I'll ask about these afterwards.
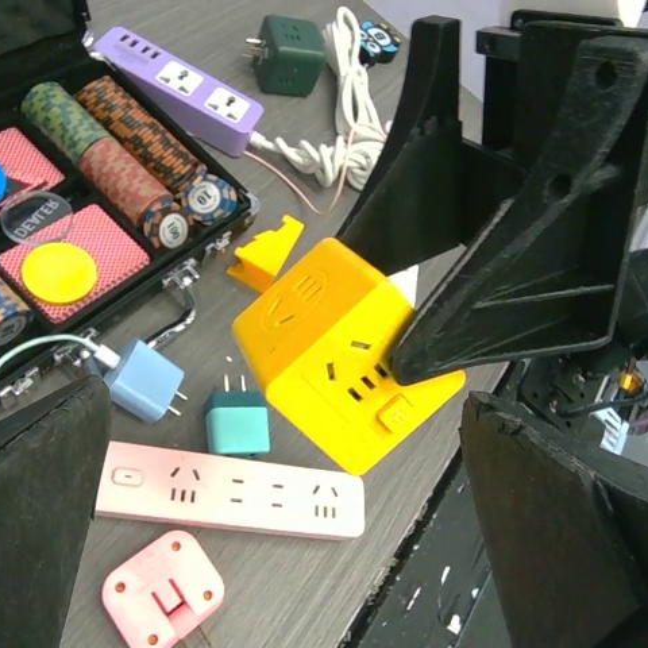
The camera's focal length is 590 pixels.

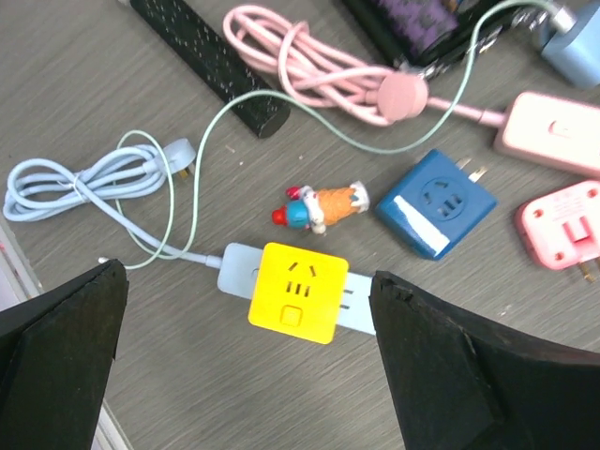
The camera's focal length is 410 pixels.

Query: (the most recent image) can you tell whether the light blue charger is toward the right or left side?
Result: right
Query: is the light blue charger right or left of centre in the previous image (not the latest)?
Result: left
